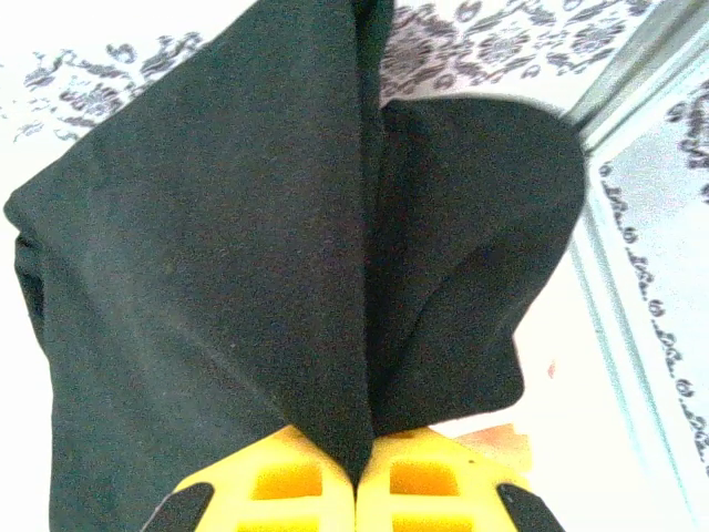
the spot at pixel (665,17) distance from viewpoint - 9.6 in
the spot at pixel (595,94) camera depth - 12.1 in
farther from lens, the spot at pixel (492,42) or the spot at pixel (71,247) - The spot at pixel (492,42)
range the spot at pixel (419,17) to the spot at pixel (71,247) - 8.3 in
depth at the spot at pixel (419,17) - 8.9 in
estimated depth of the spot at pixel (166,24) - 8.0 in
